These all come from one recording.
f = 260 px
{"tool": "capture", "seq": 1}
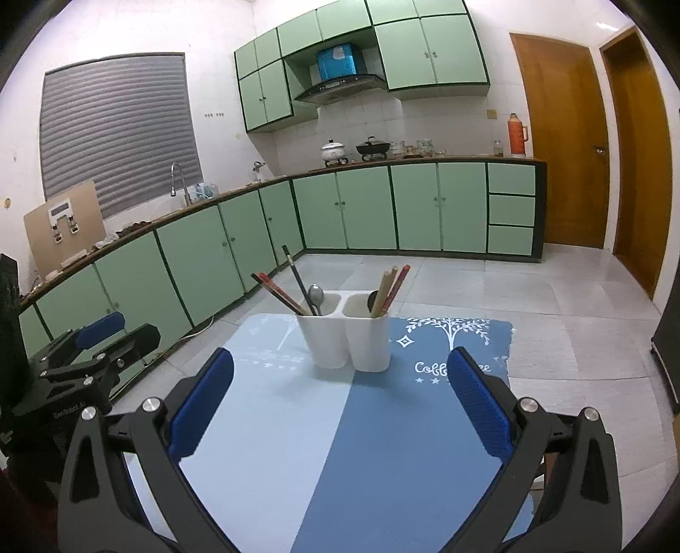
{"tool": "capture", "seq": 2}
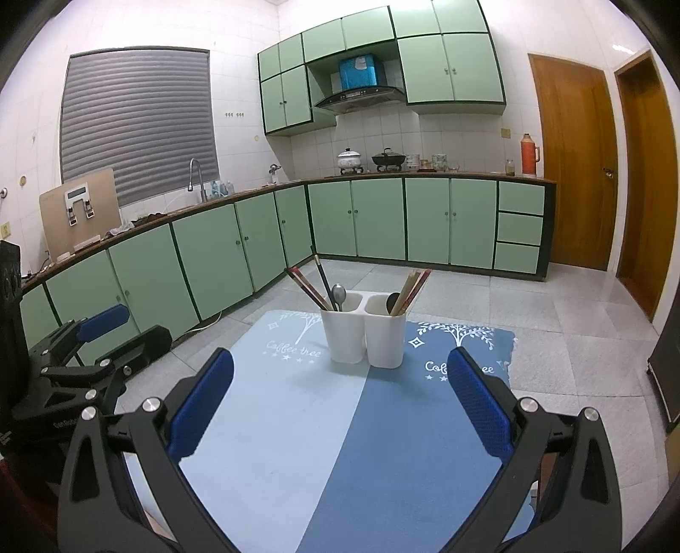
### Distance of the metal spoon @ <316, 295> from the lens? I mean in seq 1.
45.0 cm

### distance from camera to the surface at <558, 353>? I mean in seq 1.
85.6 cm

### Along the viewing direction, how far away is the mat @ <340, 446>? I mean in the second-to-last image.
30.6 cm

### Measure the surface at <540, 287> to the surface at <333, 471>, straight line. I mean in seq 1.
170.1 cm

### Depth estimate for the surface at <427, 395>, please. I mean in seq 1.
35.6 cm

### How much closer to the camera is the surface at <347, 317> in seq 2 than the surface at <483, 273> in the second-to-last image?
120.3 cm

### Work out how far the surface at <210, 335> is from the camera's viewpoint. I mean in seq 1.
150.3 cm

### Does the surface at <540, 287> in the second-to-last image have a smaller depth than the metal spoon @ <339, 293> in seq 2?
no

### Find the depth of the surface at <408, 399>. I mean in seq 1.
35.9 cm

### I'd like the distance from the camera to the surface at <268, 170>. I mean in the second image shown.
255.0 cm

